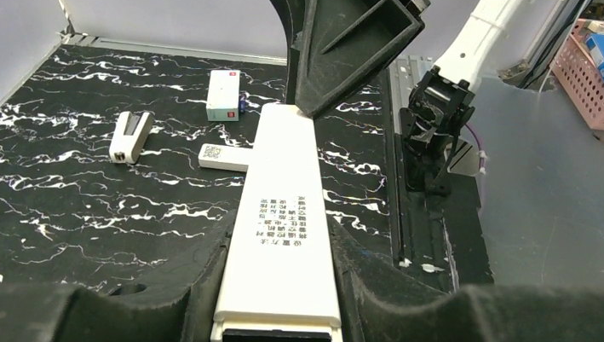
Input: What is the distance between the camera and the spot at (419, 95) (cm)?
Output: 55cm
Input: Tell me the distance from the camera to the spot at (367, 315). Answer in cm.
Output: 8cm
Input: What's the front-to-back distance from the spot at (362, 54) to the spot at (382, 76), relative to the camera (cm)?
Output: 59cm
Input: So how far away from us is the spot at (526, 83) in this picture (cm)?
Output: 80cm
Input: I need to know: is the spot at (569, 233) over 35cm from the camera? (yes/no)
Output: yes
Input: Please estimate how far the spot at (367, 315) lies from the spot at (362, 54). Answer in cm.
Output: 16cm
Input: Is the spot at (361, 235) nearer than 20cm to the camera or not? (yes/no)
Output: no
